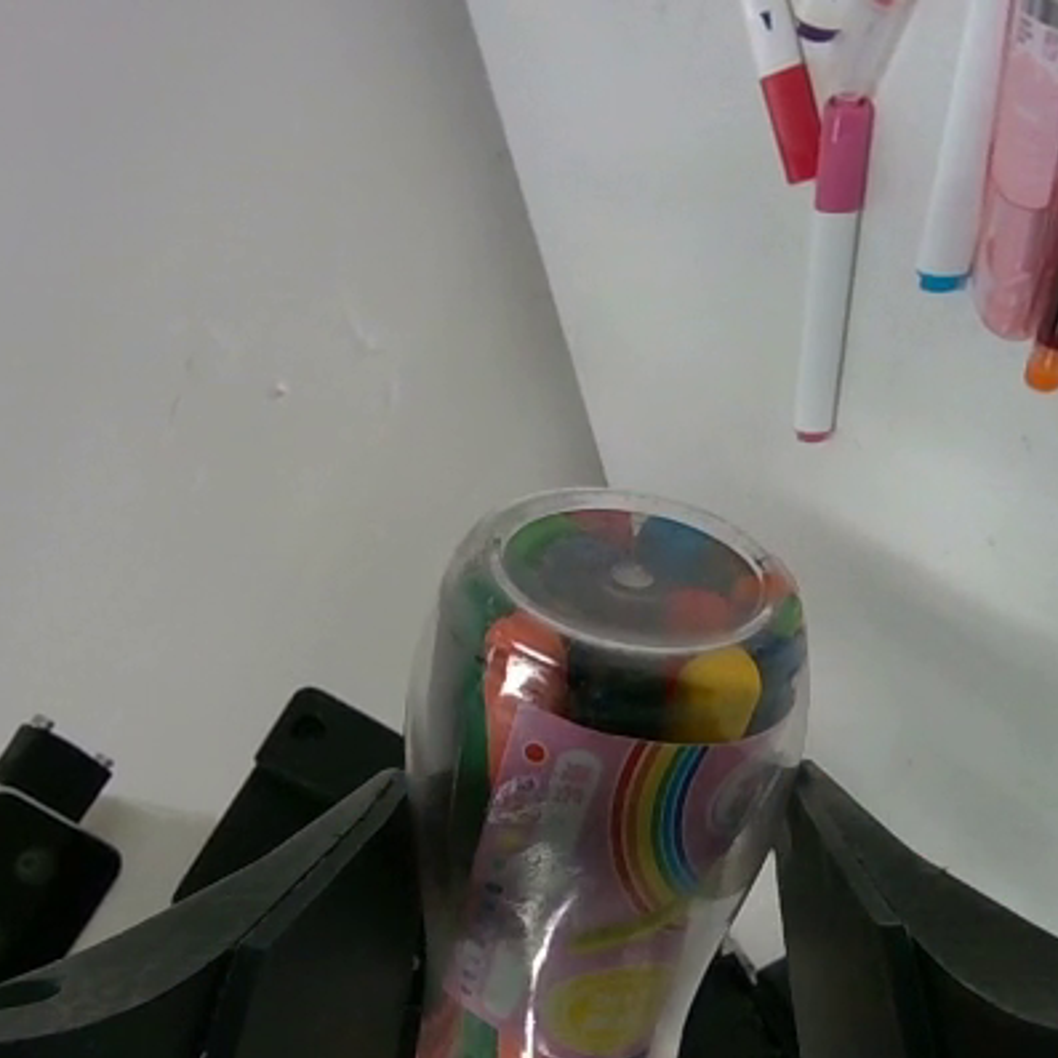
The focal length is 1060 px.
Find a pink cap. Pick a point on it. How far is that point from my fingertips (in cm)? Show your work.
Where the fingertips would meet: at (602, 783), depth ≈ 14.9 cm
Pink cap: at (843, 161), depth ≈ 28.4 cm
Ahead = object depth - fingertip depth = 28.4 - 14.9 = 13.5 cm
Right of the fingertips ≈ 6.1 cm
Down from the fingertips ≈ -15.1 cm
Straight-line distance = √(ahead² + right² + down²) = √(13.5² + 6.1² + (-15.1)²) = 21.2 cm
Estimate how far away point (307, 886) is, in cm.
9.7
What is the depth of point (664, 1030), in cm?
14.2
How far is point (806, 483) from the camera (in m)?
0.409
